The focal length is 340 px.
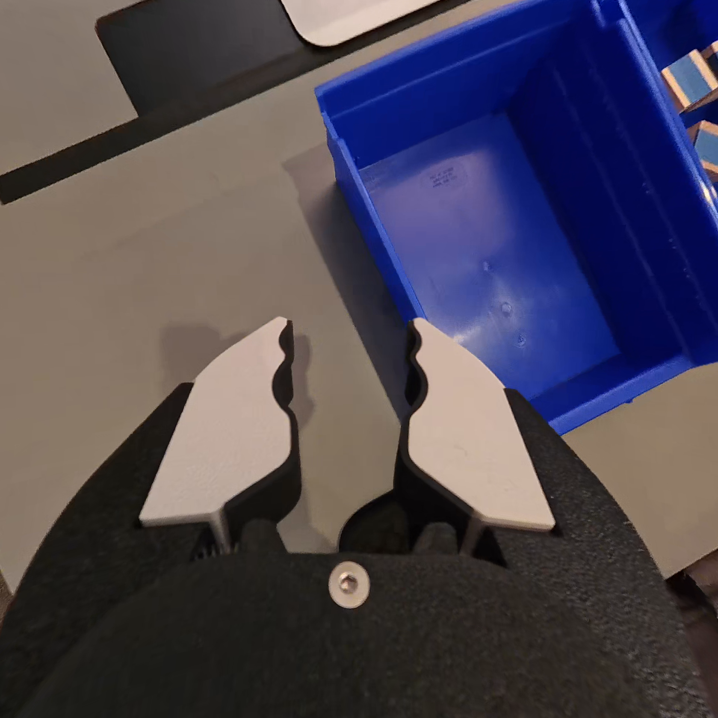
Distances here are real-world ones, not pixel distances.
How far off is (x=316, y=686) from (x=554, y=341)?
0.349 m

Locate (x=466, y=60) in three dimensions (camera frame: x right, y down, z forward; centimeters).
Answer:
(7.8, -21.6, 23.9)

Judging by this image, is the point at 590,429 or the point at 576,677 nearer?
the point at 576,677

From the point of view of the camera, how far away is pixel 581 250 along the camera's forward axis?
33.0 cm

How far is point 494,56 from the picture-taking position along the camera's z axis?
248 millimetres

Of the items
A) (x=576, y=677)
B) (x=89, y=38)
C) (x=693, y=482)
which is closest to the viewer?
(x=576, y=677)

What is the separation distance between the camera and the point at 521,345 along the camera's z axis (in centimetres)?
32.7

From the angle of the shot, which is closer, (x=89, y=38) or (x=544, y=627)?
(x=544, y=627)

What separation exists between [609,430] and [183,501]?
386 millimetres

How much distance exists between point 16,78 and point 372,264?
351 millimetres

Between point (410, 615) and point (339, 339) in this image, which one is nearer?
point (410, 615)

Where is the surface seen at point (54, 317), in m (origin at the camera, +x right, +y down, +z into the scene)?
(-0.262, -0.037, 0.291)

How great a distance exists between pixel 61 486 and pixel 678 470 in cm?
56.1

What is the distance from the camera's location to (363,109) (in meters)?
0.238

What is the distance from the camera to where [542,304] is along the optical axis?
0.328 metres

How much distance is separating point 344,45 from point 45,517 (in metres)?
0.496

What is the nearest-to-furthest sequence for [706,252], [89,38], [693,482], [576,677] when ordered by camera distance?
[576,677]
[706,252]
[89,38]
[693,482]

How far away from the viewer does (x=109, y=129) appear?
0.956ft

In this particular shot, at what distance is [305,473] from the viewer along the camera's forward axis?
0.312m

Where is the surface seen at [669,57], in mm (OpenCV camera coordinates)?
(309, -302, 333)

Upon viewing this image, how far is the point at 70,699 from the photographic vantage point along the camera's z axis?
4.1 centimetres

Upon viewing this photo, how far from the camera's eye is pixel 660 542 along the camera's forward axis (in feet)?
1.122

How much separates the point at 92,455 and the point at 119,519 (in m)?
0.304
